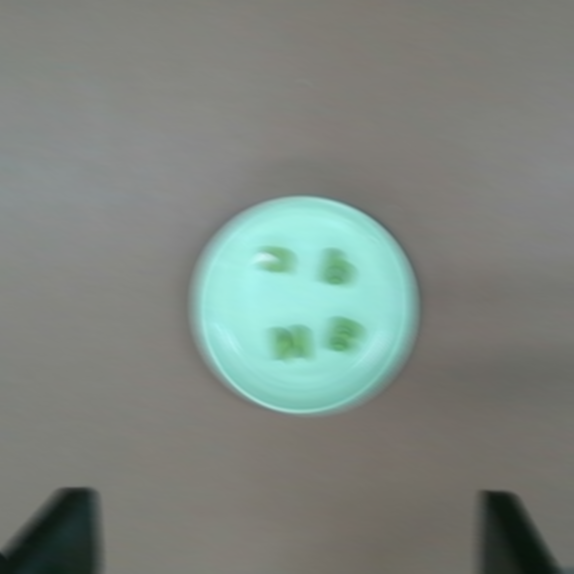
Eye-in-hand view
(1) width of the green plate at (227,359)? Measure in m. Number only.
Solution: 0.202
